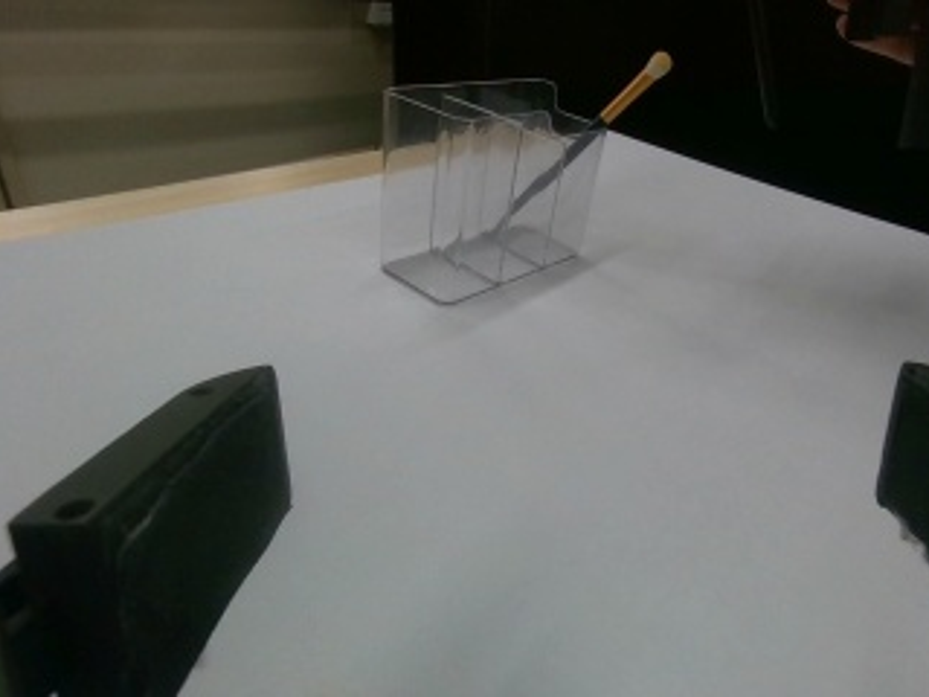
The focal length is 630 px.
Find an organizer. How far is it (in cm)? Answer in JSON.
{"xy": [492, 158], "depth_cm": 31.5}
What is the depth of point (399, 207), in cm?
33.9
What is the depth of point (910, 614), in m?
0.217
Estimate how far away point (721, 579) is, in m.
0.218
